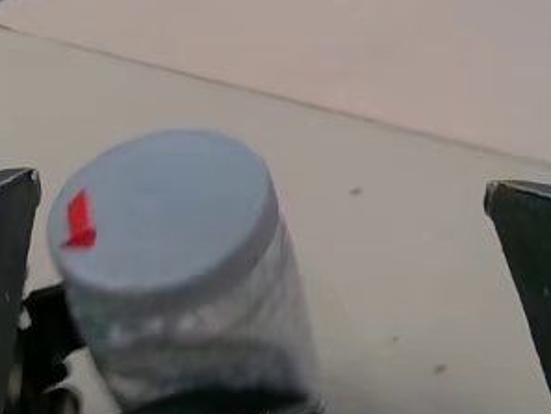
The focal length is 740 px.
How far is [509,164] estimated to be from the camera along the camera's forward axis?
35.0 cm

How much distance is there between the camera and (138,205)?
177 mm

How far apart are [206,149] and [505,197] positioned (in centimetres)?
10.1

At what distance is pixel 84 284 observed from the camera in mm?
162

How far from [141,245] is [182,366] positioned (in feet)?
0.096

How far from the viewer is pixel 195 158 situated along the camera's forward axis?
18.7 centimetres

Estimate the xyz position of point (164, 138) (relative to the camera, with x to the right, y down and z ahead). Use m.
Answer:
(-0.030, -0.018, 0.194)

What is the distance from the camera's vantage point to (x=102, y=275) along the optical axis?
161mm

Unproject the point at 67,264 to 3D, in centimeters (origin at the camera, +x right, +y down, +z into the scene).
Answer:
(-4.8, 1.3, 16.6)

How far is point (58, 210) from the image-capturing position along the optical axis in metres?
0.179

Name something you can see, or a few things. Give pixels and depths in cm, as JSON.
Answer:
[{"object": "lid", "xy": [166, 205], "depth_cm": 17.6}]

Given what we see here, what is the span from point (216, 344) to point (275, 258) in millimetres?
24

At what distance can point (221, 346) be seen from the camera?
170 mm

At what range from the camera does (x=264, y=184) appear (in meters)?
0.177
